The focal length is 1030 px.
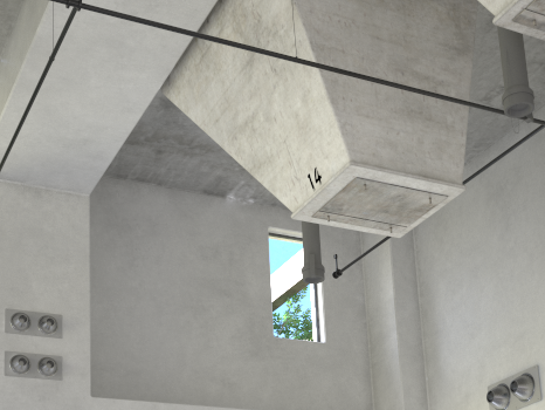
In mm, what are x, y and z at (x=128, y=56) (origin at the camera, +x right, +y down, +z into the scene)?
(-1448, -1446, 11015)

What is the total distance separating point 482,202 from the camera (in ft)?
47.2

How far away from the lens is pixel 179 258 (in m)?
14.8

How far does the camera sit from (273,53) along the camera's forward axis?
342 inches

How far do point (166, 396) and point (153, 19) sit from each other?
541 cm

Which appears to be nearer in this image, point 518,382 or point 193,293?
point 518,382

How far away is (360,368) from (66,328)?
4.76 meters

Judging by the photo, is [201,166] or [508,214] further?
[201,166]

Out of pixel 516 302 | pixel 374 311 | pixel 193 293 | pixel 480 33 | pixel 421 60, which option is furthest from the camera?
pixel 374 311

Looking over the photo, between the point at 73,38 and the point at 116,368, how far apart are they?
15.6 feet

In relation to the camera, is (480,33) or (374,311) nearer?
(480,33)

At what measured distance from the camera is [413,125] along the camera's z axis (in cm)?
943

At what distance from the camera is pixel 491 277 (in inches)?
546

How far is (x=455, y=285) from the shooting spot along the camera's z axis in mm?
14603

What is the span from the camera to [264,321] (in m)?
15.0

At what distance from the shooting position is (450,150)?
9.52m

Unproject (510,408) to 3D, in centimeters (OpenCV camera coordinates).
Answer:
(307, 257, 1293)

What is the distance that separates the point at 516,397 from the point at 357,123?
5412mm

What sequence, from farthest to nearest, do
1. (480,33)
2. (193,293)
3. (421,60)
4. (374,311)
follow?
(374,311)
(193,293)
(480,33)
(421,60)

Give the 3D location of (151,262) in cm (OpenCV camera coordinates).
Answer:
(-168, 81, 1455)

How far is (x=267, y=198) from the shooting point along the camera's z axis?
51.3 feet

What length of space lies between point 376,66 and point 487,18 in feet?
9.66

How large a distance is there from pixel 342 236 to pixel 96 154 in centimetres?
482
